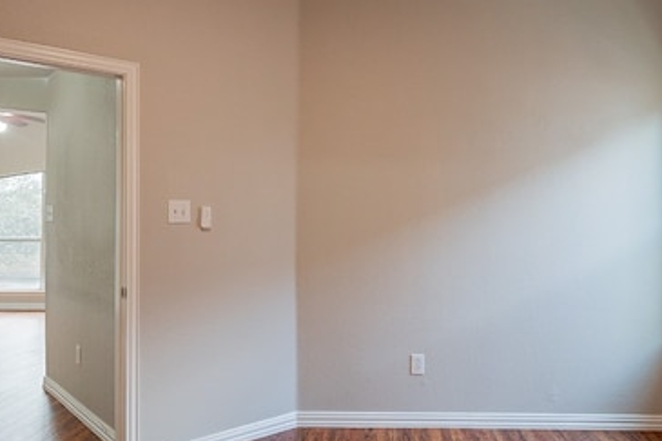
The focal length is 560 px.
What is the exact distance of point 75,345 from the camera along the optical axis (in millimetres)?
3864

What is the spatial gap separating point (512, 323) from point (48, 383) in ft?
11.5

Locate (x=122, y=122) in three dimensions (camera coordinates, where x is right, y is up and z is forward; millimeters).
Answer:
(-1045, 492, 2845)

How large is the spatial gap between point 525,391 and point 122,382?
232 centimetres

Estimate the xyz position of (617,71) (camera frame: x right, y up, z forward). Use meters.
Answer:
(1.74, 0.90, 3.32)

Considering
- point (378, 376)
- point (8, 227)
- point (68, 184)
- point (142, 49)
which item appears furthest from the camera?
point (8, 227)

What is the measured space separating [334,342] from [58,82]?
9.44ft

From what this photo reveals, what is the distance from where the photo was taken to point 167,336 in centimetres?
296

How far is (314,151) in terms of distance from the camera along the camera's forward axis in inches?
136

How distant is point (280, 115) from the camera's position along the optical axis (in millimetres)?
3395

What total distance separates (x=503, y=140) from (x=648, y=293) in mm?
1275

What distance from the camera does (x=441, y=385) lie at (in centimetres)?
340

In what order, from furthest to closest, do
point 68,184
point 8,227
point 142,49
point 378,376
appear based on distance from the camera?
1. point 8,227
2. point 68,184
3. point 378,376
4. point 142,49

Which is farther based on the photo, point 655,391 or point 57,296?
point 57,296

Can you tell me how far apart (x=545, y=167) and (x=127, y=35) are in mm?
2461

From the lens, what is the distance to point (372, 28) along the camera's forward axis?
3437 mm

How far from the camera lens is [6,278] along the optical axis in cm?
898

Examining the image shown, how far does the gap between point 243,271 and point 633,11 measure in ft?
9.21

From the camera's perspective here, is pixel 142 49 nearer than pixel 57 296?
Yes

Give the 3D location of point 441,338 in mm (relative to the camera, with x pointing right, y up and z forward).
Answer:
(689, -730, 3408)

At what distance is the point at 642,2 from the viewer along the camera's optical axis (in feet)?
10.9

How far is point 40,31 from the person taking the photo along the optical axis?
2.60m
